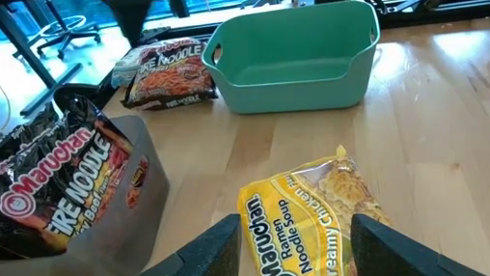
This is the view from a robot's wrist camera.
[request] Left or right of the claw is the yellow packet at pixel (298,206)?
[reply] right
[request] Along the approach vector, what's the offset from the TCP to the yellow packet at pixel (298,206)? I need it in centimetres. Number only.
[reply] 13.7
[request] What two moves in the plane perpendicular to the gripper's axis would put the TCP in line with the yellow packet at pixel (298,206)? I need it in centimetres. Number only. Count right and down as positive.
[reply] [1.6, 6.0]
